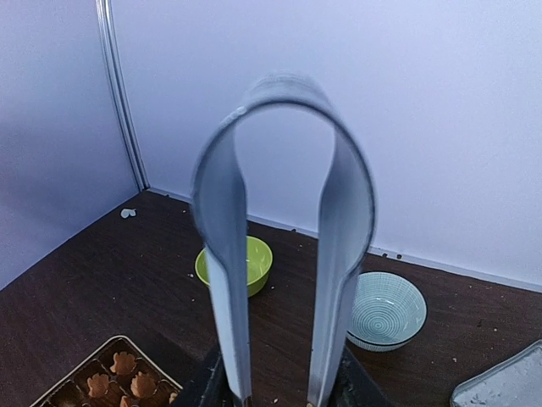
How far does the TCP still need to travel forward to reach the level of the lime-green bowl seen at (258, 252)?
Approximately 30.7 centimeters.

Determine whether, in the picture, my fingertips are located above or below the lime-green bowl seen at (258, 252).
In the picture, the fingertips are below the lime-green bowl seen at (258, 252).

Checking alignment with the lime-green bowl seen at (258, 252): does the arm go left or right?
Left for the lime-green bowl seen at (258, 252).

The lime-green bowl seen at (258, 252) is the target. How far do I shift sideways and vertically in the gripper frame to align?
You'd move 2.8 centimeters left and 15.9 centimeters down.

